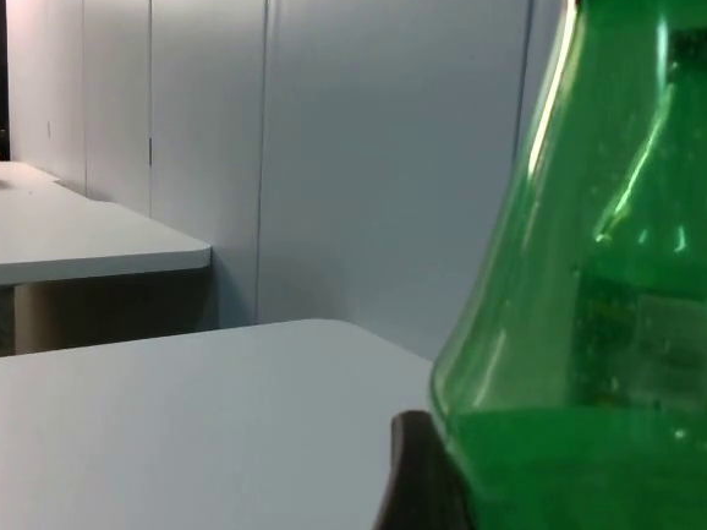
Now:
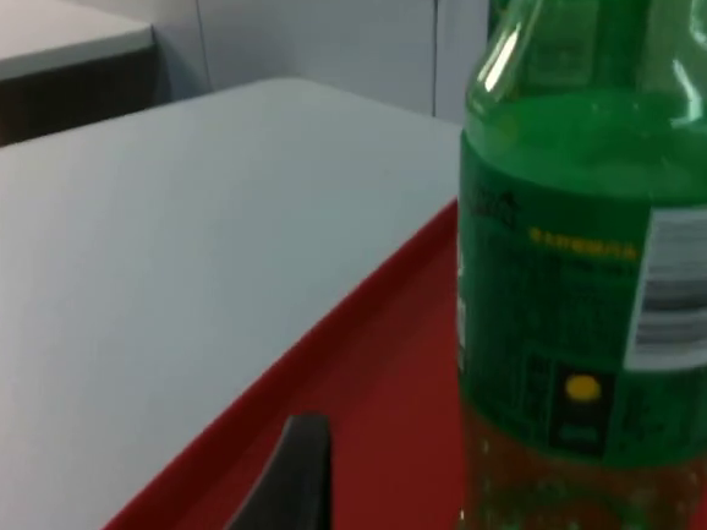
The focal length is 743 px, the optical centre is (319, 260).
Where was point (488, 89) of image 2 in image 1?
moved
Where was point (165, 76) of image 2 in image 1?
[215, 298]
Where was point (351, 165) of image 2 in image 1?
[390, 435]
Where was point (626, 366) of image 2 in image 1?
out of view
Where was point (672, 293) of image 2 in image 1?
out of view
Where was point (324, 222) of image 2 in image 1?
[347, 508]
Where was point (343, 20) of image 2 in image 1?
[401, 272]
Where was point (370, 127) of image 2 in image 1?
[416, 391]
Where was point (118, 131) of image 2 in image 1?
[143, 353]
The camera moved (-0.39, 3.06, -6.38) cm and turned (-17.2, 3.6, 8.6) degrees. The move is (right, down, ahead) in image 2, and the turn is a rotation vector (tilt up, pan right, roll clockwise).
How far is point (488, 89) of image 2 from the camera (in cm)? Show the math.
In image 1: it moved, so can't triangulate
Depth ≈ 14.5 cm
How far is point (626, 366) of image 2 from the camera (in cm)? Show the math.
In image 1: out of view, so can't triangulate
Depth ≈ 13.7 cm
